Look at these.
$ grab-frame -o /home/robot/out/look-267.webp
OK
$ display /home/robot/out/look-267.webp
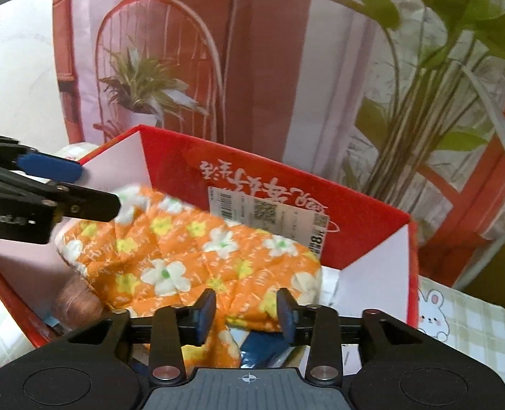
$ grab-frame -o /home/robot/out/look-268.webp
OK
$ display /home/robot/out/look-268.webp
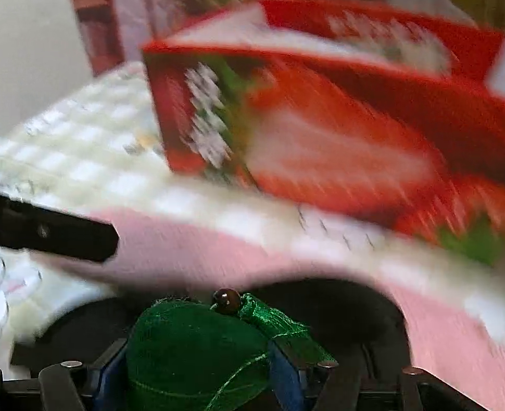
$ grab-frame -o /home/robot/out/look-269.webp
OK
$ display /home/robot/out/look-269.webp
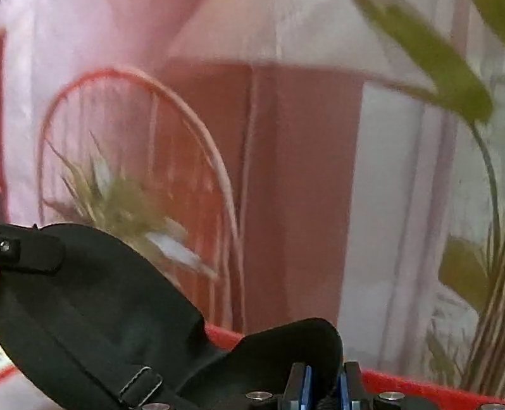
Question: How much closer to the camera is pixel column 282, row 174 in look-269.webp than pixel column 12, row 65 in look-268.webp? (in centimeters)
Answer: 54.5

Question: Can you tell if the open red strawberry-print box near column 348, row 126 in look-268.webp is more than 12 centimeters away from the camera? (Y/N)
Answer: Y

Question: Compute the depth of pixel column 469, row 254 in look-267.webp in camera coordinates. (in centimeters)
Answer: 32.8

